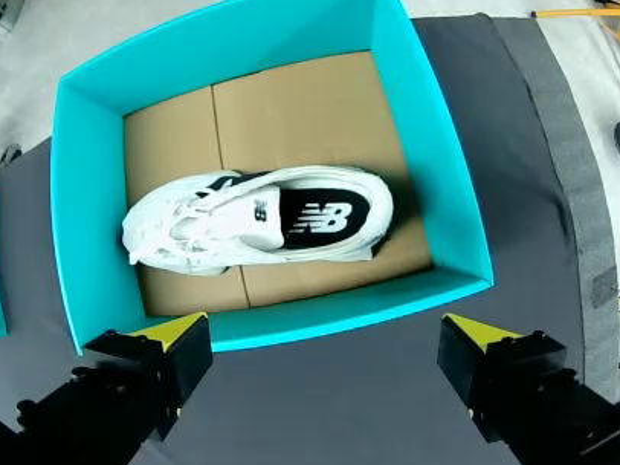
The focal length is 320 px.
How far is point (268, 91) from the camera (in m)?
0.375
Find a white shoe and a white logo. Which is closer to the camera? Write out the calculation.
White shoe: pixel (202, 224), depth ≈ 27.1 cm
White logo: pixel (327, 219), depth ≈ 30.6 cm
Depths: 27.1 < 30.6
Closer to the camera: white shoe
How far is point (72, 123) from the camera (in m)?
0.269
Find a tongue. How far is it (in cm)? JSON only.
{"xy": [249, 219], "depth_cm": 26.3}
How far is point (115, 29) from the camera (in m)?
1.322
